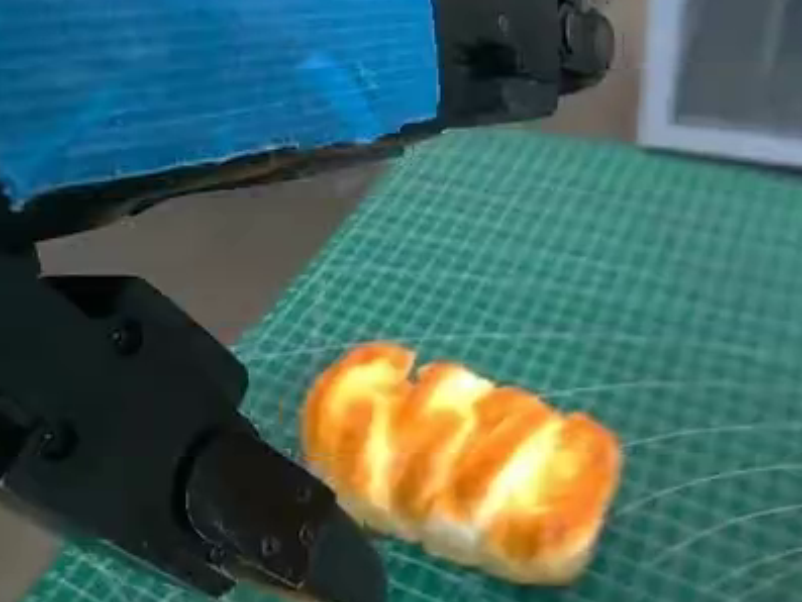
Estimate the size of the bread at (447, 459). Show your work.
Physical span ≈ 10.8 cm
Endpoints: (305, 403), (603, 521)
Apparent span = √((603 − 305)² + (521 − 403)²) = 321 px
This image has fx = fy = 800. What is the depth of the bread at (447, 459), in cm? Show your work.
Distance from the camera = focal length × physical span / apparent span = 800 × 10.8 / 321 = 26.9 cm
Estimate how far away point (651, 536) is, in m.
0.271
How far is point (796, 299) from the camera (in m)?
0.344
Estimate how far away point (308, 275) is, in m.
0.381
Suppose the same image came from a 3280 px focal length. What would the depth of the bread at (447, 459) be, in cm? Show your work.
Distance from the camera = focal length × physical span / apparent span = 3280 × 10.8 / 321 = 110.4 cm
